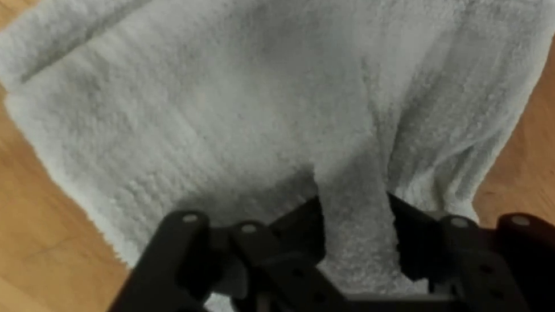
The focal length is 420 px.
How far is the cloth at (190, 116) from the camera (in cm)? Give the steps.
Physical span ≈ 18.4 cm
Endpoints: (11, 116), (518, 116)
Apparent span = 518 - 11 = 507 px
Distance from the camera = focal length × physical span / apparent span = 420 × 18.4 / 507 = 15.2 cm
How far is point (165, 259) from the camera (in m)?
0.105
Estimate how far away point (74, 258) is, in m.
0.164
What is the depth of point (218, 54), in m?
0.144
